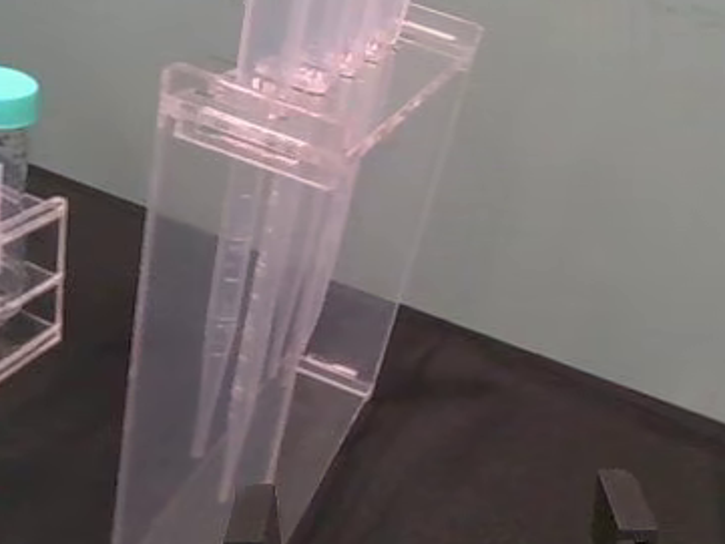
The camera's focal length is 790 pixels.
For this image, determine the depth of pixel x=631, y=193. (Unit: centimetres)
77.1

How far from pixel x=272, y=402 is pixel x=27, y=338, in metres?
0.190

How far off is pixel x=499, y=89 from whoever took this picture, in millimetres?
763

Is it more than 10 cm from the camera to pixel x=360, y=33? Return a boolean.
true

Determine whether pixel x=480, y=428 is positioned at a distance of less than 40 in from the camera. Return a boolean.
true

